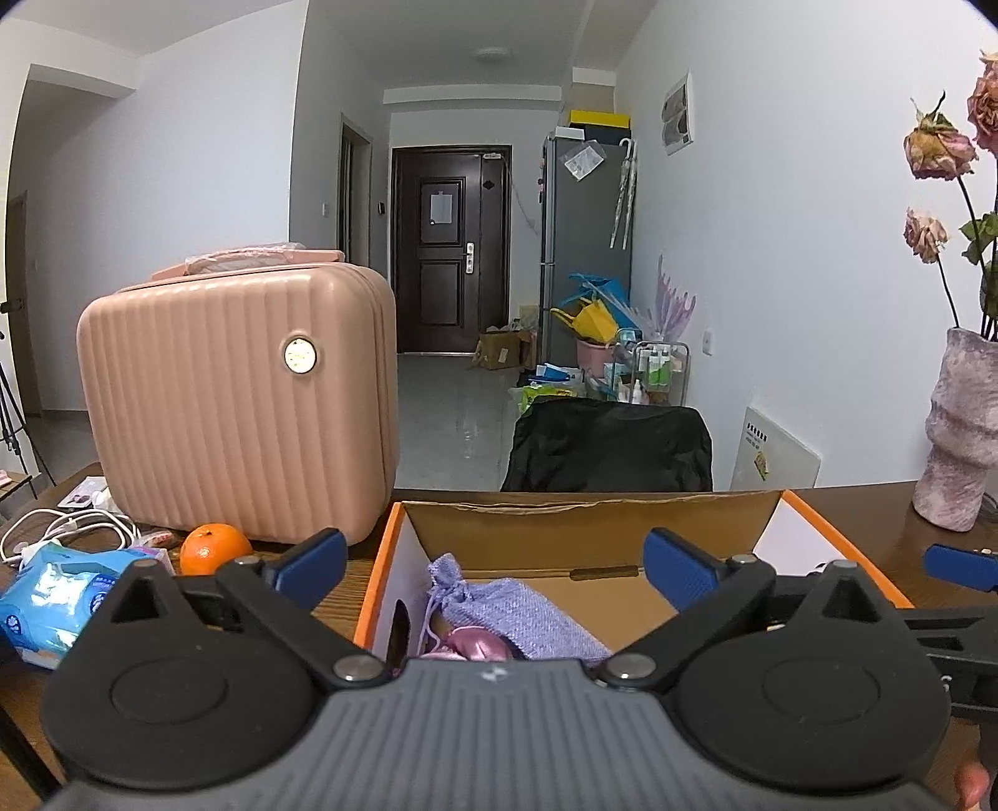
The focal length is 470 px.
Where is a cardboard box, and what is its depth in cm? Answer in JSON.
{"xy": [497, 350], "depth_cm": 412.3}
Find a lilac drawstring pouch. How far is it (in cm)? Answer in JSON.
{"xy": [504, 606], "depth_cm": 24.6}
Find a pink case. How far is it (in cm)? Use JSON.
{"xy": [206, 429], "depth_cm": 32.3}
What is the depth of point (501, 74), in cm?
325.3
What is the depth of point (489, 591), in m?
0.270
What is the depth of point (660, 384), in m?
1.767
